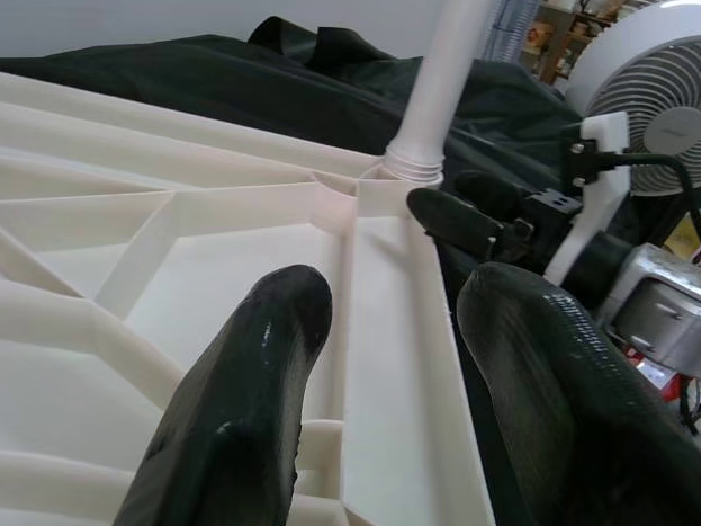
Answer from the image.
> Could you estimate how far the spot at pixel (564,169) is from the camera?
The camera is 26.7 centimeters from the spot at pixel (564,169).
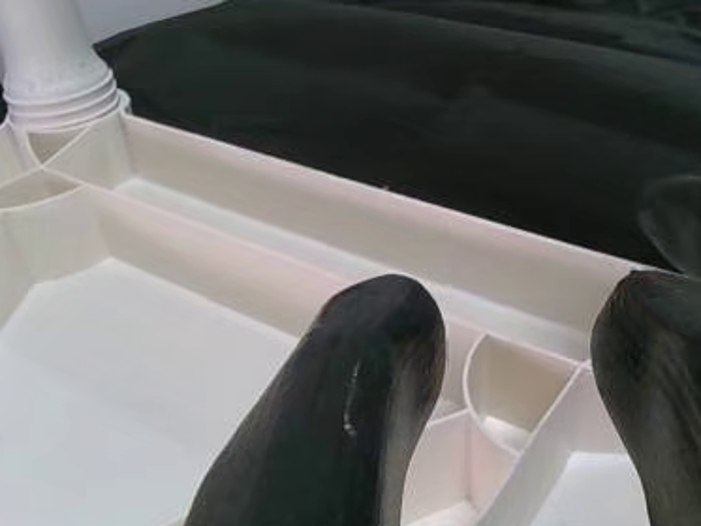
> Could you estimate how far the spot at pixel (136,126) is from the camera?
The camera is 34.3 centimeters from the spot at pixel (136,126).
